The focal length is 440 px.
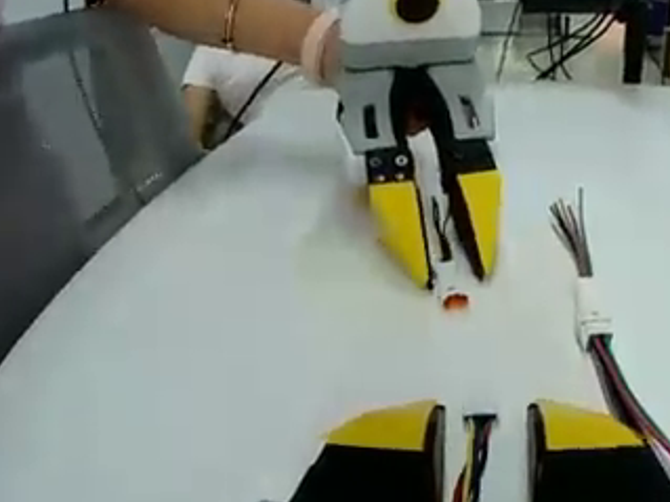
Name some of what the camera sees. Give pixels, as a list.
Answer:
- loose cable [601,330]

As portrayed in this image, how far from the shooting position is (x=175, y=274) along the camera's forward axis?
0.23 meters

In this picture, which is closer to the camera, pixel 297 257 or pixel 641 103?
pixel 297 257

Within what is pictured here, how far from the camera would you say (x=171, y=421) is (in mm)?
141

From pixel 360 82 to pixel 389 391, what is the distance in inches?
6.41

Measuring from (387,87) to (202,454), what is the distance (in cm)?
19.3

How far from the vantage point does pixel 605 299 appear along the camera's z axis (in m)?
0.15

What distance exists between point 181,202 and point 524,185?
0.24 meters

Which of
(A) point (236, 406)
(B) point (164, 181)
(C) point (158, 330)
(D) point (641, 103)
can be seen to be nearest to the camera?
(A) point (236, 406)

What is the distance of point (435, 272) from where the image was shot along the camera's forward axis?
0.630 feet

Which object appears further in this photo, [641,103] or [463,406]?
[641,103]

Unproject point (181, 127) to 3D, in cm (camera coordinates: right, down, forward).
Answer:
(-15.2, -11.0, 39.5)

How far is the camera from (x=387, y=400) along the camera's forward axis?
13.6 cm

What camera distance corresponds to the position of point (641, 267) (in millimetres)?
163

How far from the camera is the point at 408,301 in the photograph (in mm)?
177

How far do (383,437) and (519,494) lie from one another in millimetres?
41

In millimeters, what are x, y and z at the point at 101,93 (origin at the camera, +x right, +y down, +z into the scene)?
(-199, -115, 309)

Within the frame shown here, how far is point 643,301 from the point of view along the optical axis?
5.73 inches
